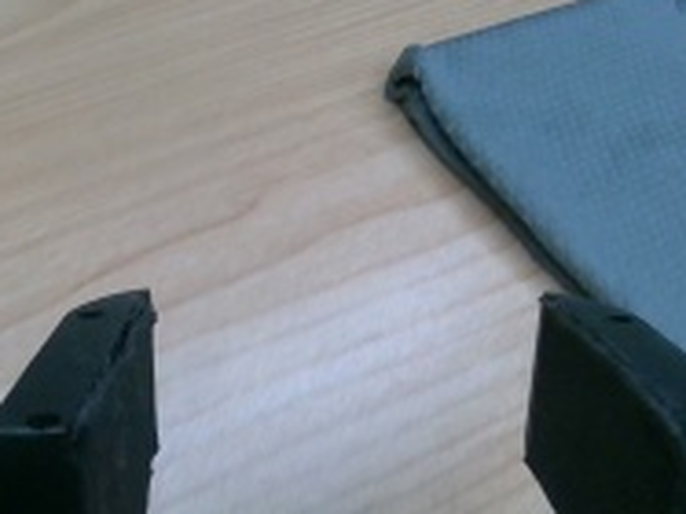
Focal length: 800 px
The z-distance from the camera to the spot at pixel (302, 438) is 15 cm.
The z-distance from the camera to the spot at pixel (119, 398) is 8 cm.
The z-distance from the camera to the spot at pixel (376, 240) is 18 cm.
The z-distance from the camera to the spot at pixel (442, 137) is 21 cm.
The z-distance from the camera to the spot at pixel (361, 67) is 22 cm.
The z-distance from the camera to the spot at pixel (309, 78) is 22 cm.
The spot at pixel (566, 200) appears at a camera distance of 20 cm.
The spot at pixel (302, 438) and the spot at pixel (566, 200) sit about 9 cm from each other.
